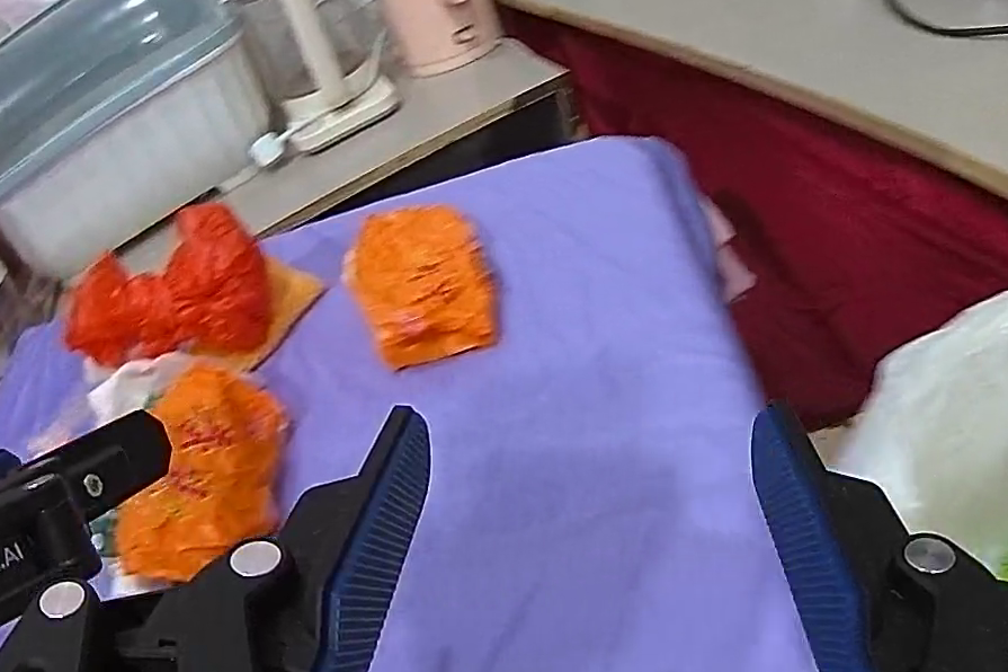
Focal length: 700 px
**is the orange bag at pixel [419, 276] over 12 cm wide
Answer in JSON.**
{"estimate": false}

**Estimate how far from the lens the orange bag at pixel [419, 276] is. [centimeters] Answer in JSON.**
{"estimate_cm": 43.9}

